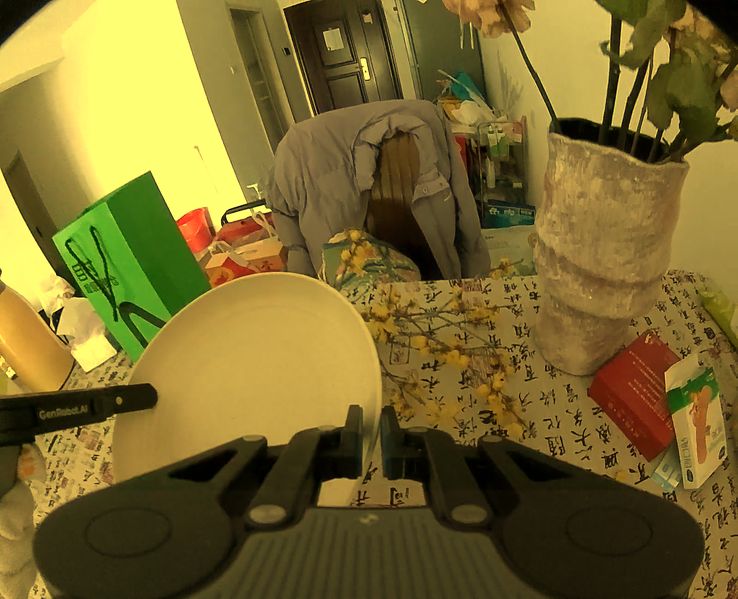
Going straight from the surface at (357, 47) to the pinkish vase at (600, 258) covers 481.0 cm.
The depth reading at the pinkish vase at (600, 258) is 23.0 cm.
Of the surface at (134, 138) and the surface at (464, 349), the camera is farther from the surface at (134, 138).
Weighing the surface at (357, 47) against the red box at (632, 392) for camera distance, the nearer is the red box at (632, 392).
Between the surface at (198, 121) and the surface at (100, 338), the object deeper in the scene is the surface at (198, 121).
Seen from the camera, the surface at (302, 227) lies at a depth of 103.8 cm.
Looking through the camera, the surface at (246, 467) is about 7.2 cm away.
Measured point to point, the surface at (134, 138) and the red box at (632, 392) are 355.5 cm apart.
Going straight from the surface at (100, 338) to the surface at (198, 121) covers 249.7 cm.
